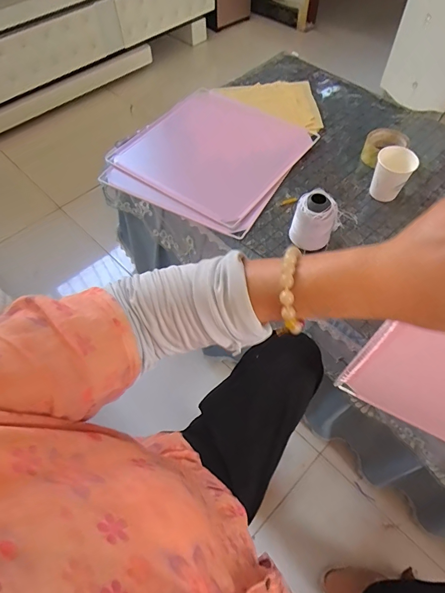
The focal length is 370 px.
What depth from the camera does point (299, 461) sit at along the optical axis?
892 millimetres

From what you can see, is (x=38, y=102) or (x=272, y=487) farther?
(x=38, y=102)

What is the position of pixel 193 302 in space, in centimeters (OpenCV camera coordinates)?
(-2.3, 0.5, 29.2)

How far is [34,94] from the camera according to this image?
1.62 metres

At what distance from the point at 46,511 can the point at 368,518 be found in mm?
853

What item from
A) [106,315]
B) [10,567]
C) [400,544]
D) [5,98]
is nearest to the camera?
[10,567]

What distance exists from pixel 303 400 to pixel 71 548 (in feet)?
1.42

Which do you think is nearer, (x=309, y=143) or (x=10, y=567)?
(x=10, y=567)

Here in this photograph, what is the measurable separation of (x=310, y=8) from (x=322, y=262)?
2623 mm

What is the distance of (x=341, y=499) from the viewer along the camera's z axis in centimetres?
84.9

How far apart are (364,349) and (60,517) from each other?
32.6 centimetres

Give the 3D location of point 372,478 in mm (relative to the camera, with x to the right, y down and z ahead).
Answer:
(329, 399, 800)

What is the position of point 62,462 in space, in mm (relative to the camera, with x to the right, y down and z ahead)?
(-96, 100, 220)

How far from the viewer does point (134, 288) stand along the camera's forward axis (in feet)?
1.01

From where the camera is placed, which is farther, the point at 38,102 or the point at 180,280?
the point at 38,102

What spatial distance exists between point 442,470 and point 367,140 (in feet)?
2.19

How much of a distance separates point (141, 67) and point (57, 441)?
218.0 cm

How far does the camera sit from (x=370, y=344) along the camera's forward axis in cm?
39.0

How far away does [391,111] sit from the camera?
3.021 ft

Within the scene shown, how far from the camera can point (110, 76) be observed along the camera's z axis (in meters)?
1.81

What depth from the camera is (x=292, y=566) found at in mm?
771

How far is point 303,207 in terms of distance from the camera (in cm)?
62.1

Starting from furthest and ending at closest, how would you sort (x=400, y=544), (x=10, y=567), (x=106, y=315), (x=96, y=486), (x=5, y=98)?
(x=5, y=98) > (x=400, y=544) > (x=106, y=315) > (x=96, y=486) > (x=10, y=567)
